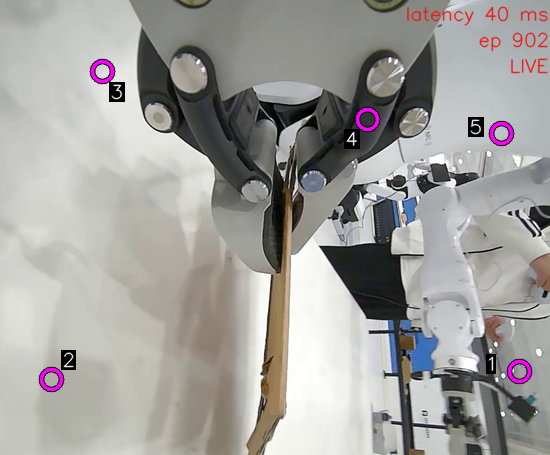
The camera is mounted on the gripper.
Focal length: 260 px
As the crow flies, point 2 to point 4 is 15.7 centimetres.
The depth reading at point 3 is 16.4 centimetres.
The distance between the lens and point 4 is 7.1 centimetres.
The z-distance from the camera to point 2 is 10.2 centimetres.
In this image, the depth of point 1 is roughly 424.7 centimetres.
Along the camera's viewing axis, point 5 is 38.6 centimetres out.
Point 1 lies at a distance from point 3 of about 665.9 centimetres.
